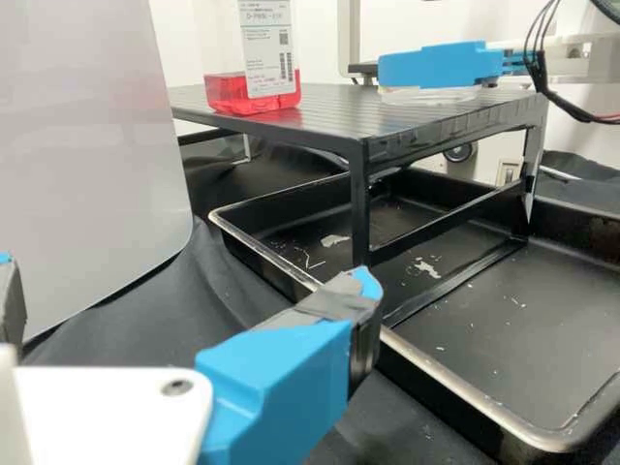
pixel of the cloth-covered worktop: (224, 281)
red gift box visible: N.
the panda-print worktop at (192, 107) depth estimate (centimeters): Not visible.
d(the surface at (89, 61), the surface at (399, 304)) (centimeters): 31.9
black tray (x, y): (484, 339)
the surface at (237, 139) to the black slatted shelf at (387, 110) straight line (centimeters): 57.5
